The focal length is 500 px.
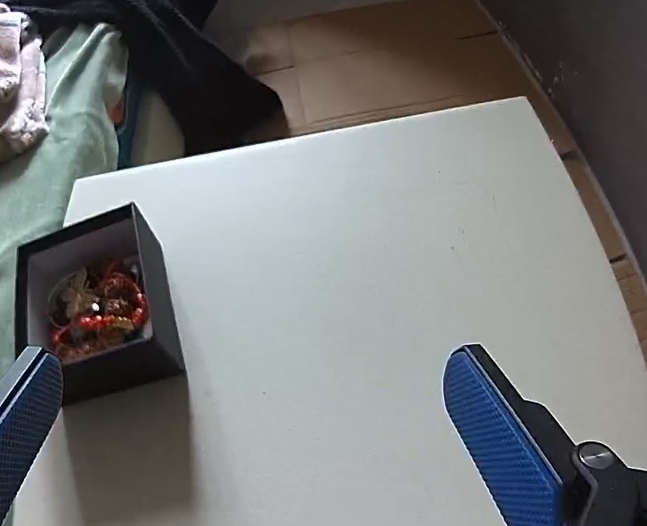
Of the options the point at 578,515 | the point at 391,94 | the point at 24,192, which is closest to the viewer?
the point at 578,515

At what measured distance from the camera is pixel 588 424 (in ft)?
0.877

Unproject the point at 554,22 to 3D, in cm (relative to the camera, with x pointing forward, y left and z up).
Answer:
(87.0, -50.2, 47.8)

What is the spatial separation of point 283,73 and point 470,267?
98.5 cm

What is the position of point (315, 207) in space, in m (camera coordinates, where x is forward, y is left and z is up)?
(0.388, 0.006, 0.043)

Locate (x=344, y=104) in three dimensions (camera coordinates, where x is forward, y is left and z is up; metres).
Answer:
(1.087, -0.053, 0.356)

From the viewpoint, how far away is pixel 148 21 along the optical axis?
2.272 ft

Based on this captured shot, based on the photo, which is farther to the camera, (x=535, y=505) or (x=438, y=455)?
(x=438, y=455)

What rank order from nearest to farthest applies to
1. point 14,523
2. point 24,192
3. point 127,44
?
1. point 14,523
2. point 24,192
3. point 127,44

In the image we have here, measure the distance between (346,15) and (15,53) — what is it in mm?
991

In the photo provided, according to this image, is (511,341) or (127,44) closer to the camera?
(511,341)

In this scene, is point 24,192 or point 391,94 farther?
point 391,94

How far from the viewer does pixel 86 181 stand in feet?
1.432

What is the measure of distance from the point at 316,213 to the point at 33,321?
229 mm

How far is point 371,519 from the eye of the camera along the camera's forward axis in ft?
0.859

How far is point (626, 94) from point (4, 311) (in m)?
0.927

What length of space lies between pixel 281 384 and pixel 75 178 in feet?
1.091

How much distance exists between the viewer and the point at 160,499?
279 mm

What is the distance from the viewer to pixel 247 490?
0.279 metres

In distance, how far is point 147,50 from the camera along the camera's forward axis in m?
0.718

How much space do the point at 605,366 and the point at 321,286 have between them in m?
0.206

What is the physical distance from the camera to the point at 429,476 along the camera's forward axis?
0.890ft

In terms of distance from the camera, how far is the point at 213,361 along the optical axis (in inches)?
12.99
